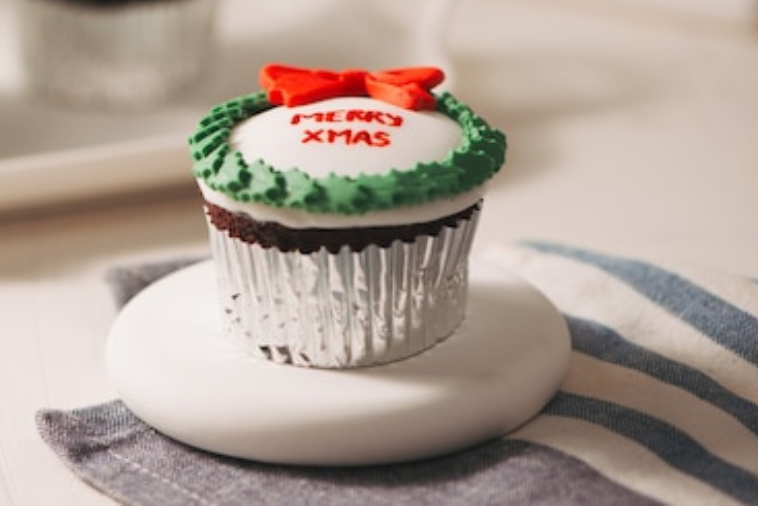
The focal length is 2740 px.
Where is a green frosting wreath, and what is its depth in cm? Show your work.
Pixel: (335, 186)
Opposite edges: (195, 166), (500, 166)
Apparent size = 500 - 195 = 305 px
Physical size ≈ 6.7 cm
Distance = focal length · physical size / apparent size = 2740 · 6.7 / 305 = 60.2 cm
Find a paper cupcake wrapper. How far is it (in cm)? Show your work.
Pixel: (343, 298)
Opposite edges: (222, 304), (467, 290)
Apparent size = √((467 - 222)² + (304 - 290)²) = 245 px
Physical size ≈ 5.5 cm
Distance = focal length · physical size / apparent size = 2740 · 5.5 / 245 = 61.5 cm
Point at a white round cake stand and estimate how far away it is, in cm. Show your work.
Pixel: (337, 401)
Opposite edges: (110, 376), (564, 372)
Apparent size = √((564 - 110)² + (376 - 372)²) = 454 px
Physical size ≈ 10.1 cm
Distance = focal length · physical size / apparent size = 2740 · 10.1 / 454 = 61.0 cm
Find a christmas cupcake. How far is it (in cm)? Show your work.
Pixel: (343, 211)
Opposite edges: (302, 364), (385, 71)
Apparent size = √((385 - 302)² + (364 - 71)²) = 305 px
Physical size ≈ 6.8 cm
Distance = focal length · physical size / apparent size = 2740 · 6.8 / 305 = 61.1 cm
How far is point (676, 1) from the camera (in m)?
0.89
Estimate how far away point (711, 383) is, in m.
0.63
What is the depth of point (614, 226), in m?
0.74
